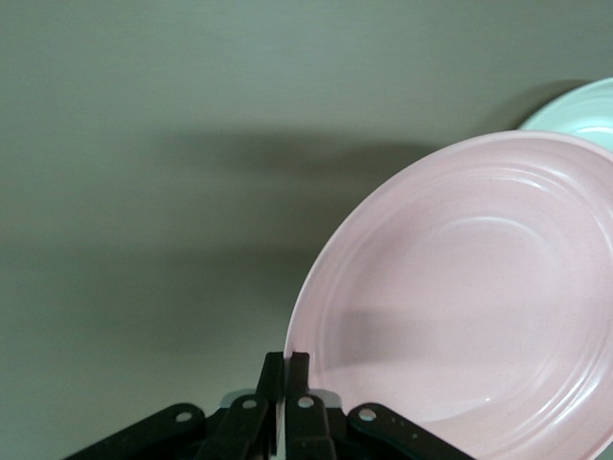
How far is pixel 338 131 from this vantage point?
11.65 inches

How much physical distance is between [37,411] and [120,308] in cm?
16.6

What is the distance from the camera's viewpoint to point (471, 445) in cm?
19.4

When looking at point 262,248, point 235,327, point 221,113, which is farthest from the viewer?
point 235,327

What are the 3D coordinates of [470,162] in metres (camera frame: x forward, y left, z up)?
(0.153, -0.067, 0.030)

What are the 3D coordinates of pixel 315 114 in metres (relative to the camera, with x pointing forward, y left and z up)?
(0.290, -0.005, 0.094)

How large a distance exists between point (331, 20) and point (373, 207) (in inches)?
7.23

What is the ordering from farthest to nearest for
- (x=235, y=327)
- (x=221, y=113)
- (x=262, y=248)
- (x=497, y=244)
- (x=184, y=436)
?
(x=235, y=327) > (x=262, y=248) > (x=221, y=113) > (x=497, y=244) > (x=184, y=436)

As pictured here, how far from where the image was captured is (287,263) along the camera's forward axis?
13.26 inches

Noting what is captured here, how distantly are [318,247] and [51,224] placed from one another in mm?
229

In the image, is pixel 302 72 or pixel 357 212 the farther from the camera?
pixel 302 72

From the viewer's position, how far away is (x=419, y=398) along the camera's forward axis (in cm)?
19.2

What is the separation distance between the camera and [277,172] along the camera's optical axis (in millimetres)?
306

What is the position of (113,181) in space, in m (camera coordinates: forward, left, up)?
(0.301, 0.160, 0.043)

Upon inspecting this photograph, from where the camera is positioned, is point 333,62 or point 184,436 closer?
point 184,436

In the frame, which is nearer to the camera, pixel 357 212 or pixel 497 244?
pixel 357 212

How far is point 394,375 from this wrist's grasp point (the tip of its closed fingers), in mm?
59

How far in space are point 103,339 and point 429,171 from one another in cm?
34.8

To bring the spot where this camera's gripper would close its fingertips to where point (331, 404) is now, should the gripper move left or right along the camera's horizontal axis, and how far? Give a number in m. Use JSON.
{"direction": "right", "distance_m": 0.019}

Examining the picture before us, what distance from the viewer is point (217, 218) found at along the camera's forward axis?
318mm

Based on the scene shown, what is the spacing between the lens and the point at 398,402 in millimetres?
189

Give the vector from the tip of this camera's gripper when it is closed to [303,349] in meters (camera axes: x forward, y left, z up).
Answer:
(0.002, -0.007, 0.011)

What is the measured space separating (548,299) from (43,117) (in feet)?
1.18

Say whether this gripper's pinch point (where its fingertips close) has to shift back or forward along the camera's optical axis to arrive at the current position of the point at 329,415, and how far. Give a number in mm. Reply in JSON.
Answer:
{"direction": "back", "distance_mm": 45}

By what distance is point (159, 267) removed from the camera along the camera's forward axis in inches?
13.07

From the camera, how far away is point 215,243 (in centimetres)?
32.6

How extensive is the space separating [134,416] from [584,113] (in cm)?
51.2
